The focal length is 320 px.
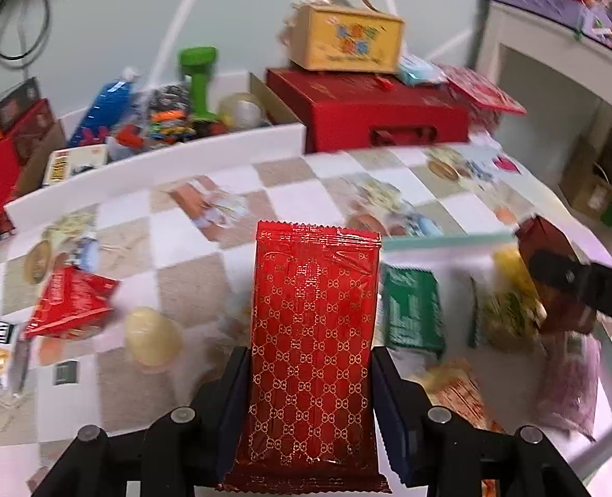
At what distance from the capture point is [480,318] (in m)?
0.23

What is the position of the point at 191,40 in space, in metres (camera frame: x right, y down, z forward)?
(-0.219, -0.406, 0.498)

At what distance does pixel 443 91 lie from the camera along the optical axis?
1.909 ft

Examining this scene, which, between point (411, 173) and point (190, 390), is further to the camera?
point (411, 173)

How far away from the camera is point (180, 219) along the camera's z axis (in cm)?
29.7

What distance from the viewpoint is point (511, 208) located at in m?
0.34

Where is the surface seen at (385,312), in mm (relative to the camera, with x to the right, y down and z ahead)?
(54, 43, 211)

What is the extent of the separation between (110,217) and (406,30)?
0.74m

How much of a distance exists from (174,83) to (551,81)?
1322 mm

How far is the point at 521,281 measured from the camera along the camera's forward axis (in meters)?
0.25

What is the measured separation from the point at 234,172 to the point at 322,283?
25.9 centimetres

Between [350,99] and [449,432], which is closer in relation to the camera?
[449,432]

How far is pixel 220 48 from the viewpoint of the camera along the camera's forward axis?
0.53 metres

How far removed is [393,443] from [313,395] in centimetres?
3.8

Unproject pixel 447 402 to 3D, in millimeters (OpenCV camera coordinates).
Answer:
(80, 85, 154)

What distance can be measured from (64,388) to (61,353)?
3.2 cm

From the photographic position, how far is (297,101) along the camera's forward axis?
0.48m

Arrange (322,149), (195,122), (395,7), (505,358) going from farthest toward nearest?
(395,7) > (195,122) > (322,149) > (505,358)

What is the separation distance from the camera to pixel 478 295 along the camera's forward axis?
0.24 m

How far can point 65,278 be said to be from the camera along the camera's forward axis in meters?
0.19

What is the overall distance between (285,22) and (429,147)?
0.37m

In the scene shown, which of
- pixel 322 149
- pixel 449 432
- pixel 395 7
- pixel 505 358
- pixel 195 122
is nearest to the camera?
pixel 449 432
